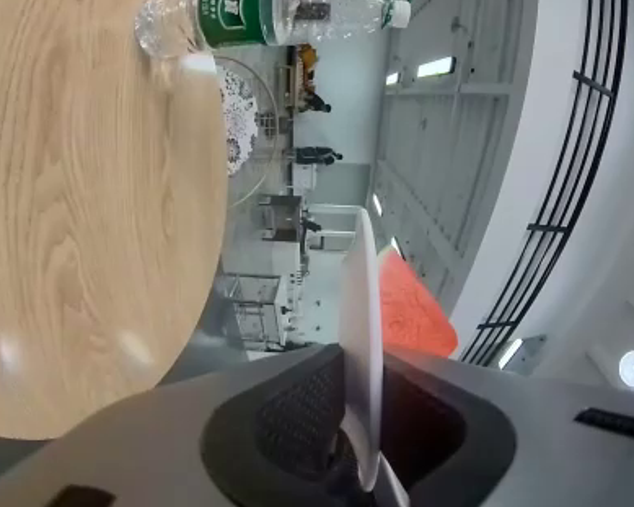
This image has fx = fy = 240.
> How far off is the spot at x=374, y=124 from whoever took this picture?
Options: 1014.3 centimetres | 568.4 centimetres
568.4 centimetres
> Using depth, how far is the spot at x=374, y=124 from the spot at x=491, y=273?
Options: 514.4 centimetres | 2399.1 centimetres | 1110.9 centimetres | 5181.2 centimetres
514.4 centimetres
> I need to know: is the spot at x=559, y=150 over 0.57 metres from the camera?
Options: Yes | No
Yes
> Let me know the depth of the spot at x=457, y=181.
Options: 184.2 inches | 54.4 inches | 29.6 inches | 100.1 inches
100.1 inches
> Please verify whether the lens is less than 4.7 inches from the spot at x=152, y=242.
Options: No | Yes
No
